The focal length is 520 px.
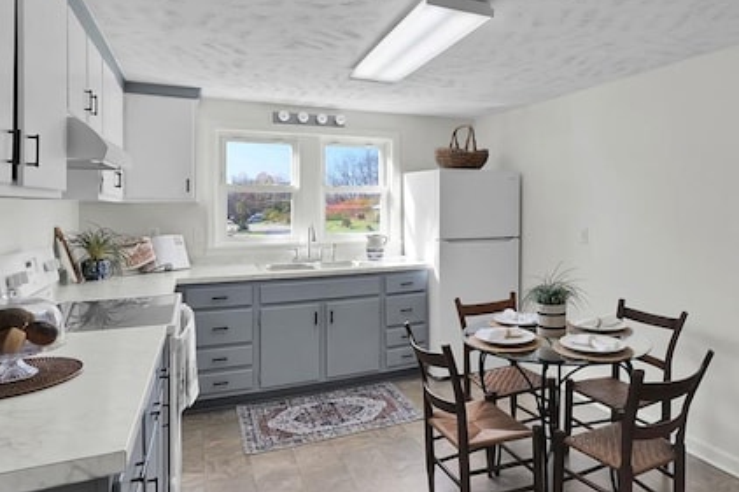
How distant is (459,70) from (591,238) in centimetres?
154

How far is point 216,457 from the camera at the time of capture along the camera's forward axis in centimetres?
310

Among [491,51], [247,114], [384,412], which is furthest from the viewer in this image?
[247,114]

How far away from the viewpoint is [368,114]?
471 centimetres

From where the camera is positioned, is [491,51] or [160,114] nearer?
[491,51]

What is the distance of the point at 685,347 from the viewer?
2.83 meters

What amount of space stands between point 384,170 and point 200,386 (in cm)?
240

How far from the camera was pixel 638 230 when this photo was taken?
10.4 ft

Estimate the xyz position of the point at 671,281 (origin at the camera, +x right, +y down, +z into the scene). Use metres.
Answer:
(1.84, 0.21, 2.94)

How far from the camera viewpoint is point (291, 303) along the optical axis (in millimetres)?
3895

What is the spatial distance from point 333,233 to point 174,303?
2124mm

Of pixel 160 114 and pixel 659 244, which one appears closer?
pixel 659 244

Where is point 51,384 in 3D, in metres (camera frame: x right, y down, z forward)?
(-0.84, 0.37, 1.53)

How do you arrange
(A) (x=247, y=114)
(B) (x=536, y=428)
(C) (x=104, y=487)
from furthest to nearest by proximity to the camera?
(A) (x=247, y=114), (B) (x=536, y=428), (C) (x=104, y=487)

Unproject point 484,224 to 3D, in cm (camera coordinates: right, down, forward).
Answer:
(97, -18, 423)

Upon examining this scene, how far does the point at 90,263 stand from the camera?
3.66 meters

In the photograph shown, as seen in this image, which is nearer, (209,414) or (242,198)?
(209,414)

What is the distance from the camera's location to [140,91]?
12.2 feet

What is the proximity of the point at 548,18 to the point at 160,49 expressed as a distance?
2.08 meters

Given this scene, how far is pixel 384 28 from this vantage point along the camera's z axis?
2.52 meters

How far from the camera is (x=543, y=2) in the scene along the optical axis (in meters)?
2.11

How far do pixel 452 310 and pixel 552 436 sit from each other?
1.95 metres

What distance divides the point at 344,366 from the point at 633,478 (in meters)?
2.47
